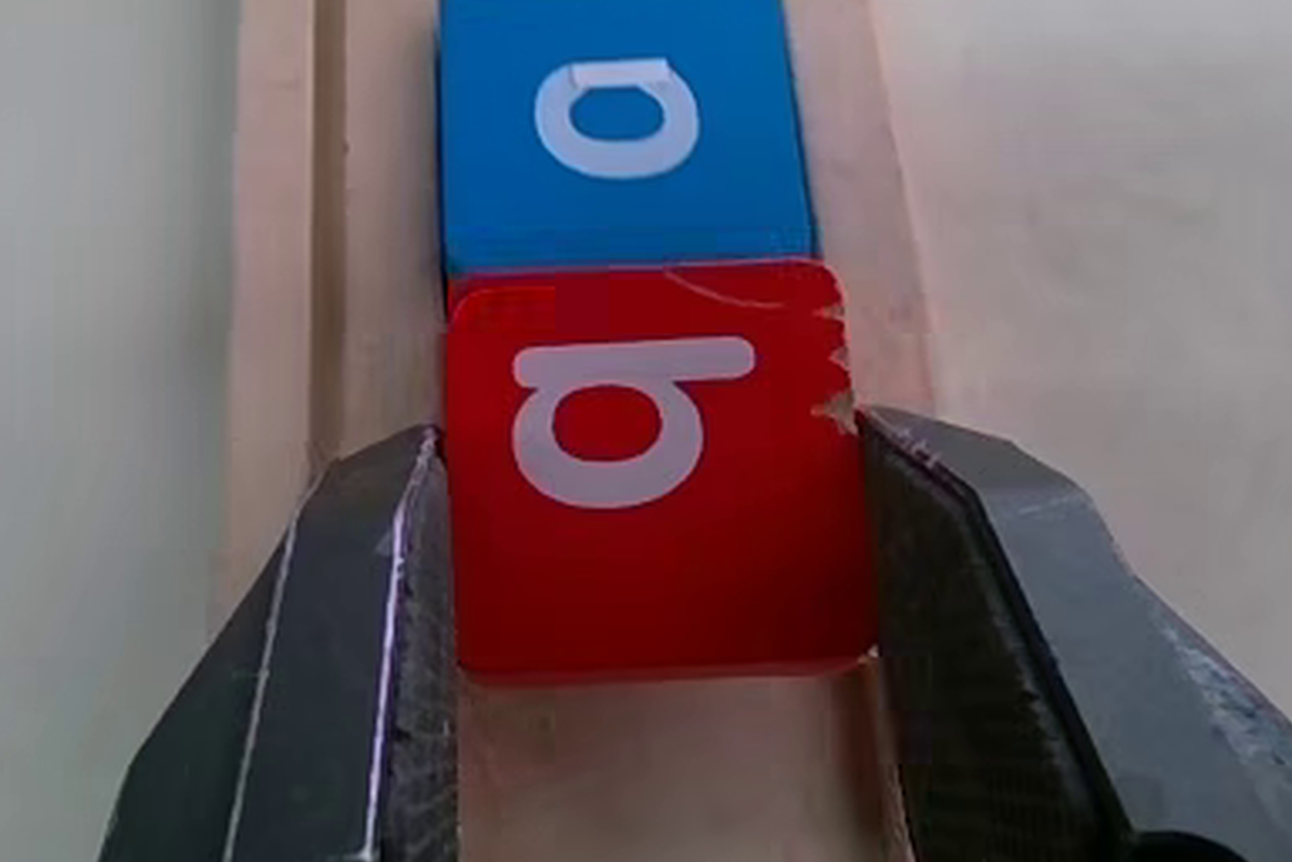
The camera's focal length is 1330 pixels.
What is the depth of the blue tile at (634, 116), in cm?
11.6
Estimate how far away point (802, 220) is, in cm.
11.5
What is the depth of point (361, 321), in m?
0.115
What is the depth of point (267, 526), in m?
0.109
